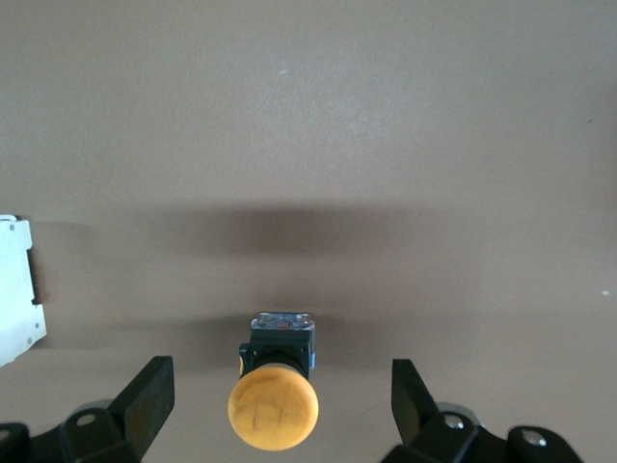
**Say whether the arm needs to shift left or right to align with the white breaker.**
Left!

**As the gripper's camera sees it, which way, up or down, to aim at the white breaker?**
Up, in the image.

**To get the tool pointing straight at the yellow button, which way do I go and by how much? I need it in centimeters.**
0.5 cm to the left and 1.5 cm down, then it's aligned.

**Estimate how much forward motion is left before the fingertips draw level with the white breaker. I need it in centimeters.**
Estimated 5.0 cm.

